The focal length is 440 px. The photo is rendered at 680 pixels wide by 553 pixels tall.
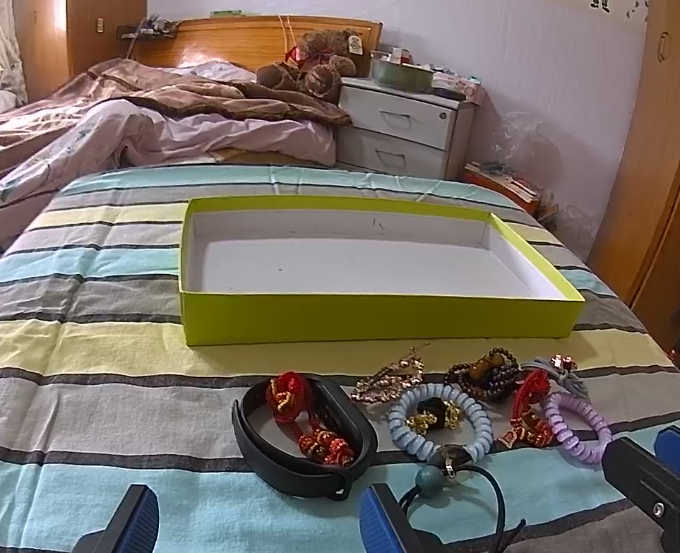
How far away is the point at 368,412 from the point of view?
20.7cm

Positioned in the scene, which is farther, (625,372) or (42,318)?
(625,372)

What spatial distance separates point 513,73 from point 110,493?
183.5 centimetres

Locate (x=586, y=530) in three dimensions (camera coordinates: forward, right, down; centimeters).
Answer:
(15.7, 12.5, 10.8)

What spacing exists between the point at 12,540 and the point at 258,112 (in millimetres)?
1277

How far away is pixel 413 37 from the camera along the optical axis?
1635 millimetres

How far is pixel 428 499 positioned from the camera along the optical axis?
0.540ft

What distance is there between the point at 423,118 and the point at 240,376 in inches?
50.34

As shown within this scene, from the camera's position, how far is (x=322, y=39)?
1.515 meters

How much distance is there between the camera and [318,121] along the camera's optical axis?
135.8 centimetres

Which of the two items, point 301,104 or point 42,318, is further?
point 301,104

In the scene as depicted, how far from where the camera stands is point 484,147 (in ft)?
5.348

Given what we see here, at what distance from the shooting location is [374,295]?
235 millimetres

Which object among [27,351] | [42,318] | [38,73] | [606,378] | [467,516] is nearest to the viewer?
[467,516]

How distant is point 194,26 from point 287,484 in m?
2.403

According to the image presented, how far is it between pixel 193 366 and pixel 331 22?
1.873 meters

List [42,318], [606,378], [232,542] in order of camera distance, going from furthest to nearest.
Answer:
1. [606,378]
2. [42,318]
3. [232,542]

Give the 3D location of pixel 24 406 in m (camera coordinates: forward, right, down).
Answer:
(0.164, -0.153, 0.057)

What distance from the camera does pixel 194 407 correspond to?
0.189 meters

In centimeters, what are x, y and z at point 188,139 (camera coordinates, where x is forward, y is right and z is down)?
(98.1, -34.7, -34.9)

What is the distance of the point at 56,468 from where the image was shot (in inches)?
5.55

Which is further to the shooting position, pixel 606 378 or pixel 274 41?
pixel 274 41

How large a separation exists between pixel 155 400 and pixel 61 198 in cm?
34.7
